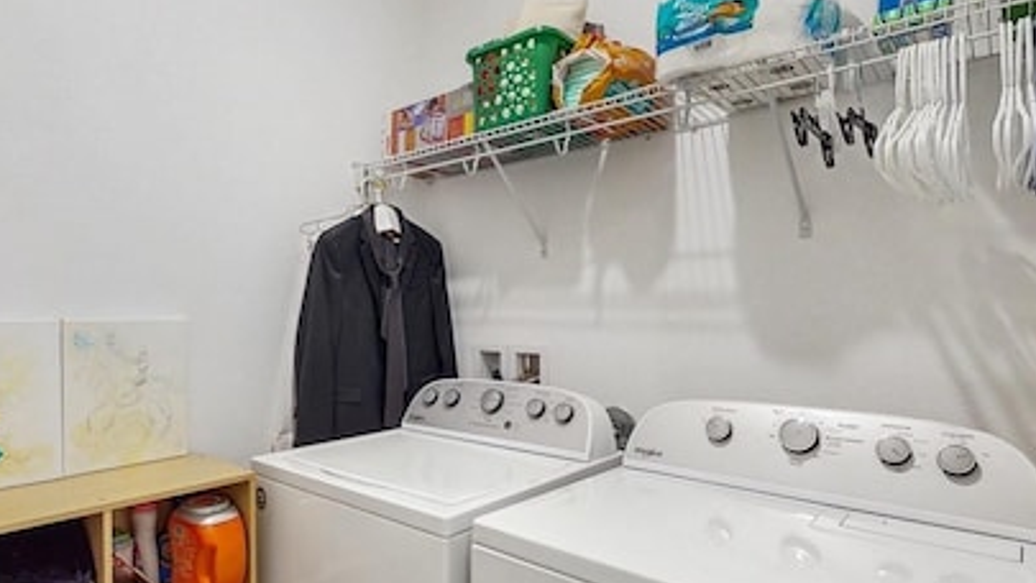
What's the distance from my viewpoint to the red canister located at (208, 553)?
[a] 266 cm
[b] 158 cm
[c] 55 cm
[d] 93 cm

[b] 158 cm

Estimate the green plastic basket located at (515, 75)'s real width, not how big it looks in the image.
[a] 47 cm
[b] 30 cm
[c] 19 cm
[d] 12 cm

[b] 30 cm

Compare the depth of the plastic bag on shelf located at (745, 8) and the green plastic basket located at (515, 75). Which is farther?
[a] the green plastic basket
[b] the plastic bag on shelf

[a] the green plastic basket

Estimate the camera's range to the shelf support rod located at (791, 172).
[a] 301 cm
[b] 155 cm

[b] 155 cm

